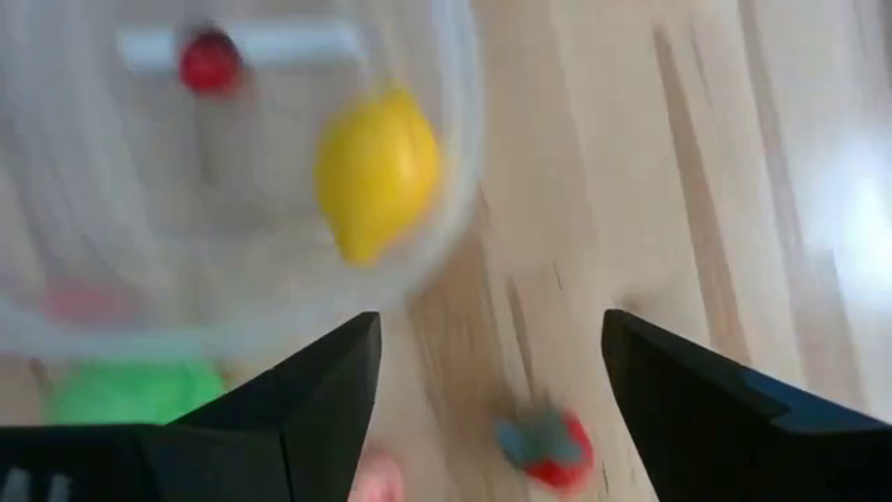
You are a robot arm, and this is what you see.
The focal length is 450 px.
If the yellow lemon were moved to the other side of the strawberry at [547, 445], which way would it travel in the picture, left or right?
=> Right.
Which side of the yellow lemon is the midpoint between the strawberry at [547, 445] and the yellow lemon, right or left?
=> Right.
